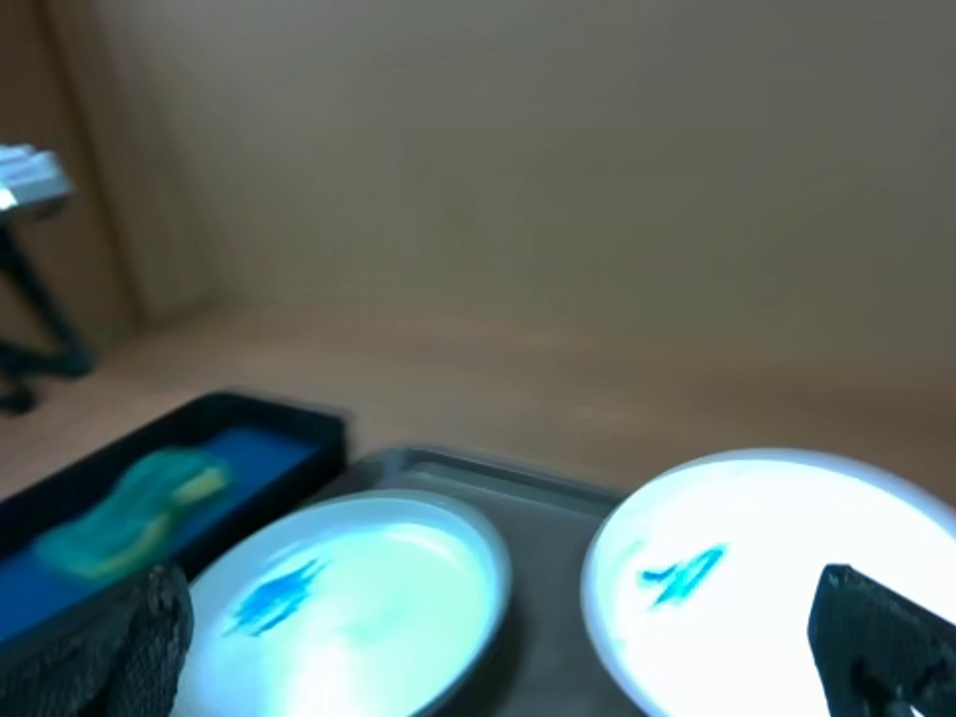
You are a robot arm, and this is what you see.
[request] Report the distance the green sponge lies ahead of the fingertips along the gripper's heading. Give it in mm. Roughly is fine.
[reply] 257
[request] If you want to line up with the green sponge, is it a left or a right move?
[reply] left
